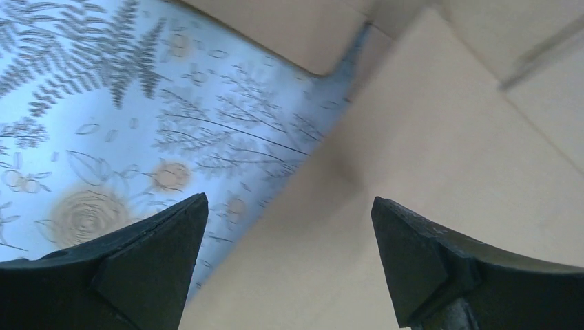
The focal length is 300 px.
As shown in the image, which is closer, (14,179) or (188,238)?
(188,238)

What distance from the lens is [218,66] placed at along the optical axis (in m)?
0.187

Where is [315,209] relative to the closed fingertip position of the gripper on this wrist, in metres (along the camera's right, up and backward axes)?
(0.015, -0.006, -0.028)

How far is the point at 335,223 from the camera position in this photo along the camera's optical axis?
0.587ft

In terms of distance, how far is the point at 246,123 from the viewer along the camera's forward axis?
0.193 m

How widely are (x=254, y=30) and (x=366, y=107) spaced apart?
0.082 meters

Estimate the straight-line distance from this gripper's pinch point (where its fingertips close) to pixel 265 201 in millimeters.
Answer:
53

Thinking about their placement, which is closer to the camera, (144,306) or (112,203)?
(144,306)

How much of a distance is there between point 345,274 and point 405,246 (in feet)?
0.287

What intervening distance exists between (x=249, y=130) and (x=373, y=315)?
0.477ft

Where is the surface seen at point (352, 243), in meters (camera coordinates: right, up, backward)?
(0.036, -0.046, -0.181)

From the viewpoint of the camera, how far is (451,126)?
0.557 feet

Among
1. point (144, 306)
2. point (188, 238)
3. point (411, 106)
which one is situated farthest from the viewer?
point (411, 106)

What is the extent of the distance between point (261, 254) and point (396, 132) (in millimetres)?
109

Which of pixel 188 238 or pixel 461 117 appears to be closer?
pixel 188 238

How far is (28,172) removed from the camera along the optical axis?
0.171m

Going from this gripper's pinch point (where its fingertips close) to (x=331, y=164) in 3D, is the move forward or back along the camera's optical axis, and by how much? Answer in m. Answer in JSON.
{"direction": "forward", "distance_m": 0.022}

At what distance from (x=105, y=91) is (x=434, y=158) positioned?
0.652ft

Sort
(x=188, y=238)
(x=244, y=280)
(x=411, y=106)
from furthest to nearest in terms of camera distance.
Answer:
(x=244, y=280) → (x=411, y=106) → (x=188, y=238)

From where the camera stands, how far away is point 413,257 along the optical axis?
0.328 feet

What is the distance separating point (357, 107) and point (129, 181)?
0.144 meters

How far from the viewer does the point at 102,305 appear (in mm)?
70

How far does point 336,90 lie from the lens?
202mm

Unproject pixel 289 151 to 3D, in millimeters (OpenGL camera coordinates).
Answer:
(-3, 11, -199)

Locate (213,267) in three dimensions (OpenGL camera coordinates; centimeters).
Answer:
(-5.3, -6.6, -19.6)

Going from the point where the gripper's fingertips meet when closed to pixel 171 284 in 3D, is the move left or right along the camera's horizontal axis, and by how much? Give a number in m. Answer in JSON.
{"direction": "left", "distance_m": 0.043}

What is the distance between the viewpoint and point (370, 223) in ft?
0.585
